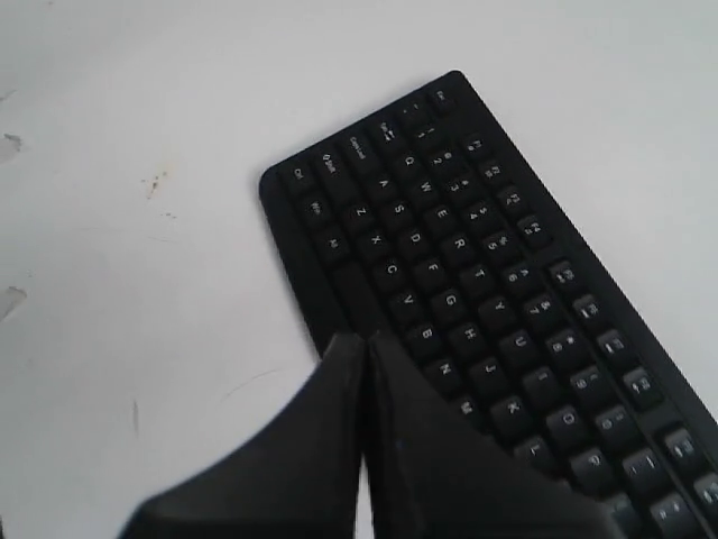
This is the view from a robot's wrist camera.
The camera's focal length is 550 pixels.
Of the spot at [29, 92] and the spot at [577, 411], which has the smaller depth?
The spot at [577, 411].
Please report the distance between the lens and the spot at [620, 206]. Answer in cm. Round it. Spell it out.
Thirty-one centimetres.
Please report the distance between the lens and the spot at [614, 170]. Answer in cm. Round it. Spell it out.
Thirty-one centimetres.
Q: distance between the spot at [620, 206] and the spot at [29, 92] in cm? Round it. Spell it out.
Forty centimetres.
